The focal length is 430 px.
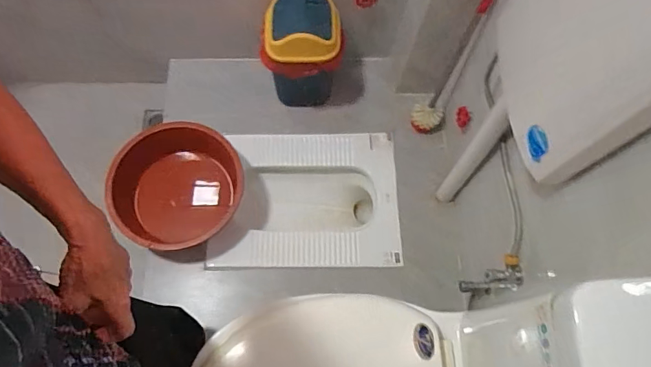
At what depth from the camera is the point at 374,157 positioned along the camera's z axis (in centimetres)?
139.2

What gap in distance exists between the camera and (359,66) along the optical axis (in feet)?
4.875

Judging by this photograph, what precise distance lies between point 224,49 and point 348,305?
1.053 metres

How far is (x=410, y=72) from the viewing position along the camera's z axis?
4.803 ft

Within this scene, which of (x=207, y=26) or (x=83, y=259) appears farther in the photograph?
(x=207, y=26)

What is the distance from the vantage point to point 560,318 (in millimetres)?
568

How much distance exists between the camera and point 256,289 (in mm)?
1237

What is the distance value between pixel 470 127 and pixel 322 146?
1.472 ft

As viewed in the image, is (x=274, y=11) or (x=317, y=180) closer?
(x=274, y=11)

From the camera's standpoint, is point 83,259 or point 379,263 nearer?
point 83,259

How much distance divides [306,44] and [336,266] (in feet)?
2.073

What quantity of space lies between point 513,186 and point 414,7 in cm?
64.8

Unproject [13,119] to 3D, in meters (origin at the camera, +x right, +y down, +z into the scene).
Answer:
(-0.263, -0.054, 0.355)

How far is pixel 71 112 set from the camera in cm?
131.4

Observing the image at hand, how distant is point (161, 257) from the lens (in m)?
1.235

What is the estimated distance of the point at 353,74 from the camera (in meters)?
1.505

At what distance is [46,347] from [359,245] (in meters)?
1.066

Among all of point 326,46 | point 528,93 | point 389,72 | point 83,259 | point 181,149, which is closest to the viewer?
point 83,259

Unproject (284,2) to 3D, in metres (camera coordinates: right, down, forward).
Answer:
(-0.121, -0.521, 1.276)

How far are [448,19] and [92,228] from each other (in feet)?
4.027

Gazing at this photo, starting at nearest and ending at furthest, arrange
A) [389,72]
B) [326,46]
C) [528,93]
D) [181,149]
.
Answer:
[528,93]
[326,46]
[181,149]
[389,72]

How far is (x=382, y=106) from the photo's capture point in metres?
1.505

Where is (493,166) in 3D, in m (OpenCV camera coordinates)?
(0.481, -0.046, 1.272)
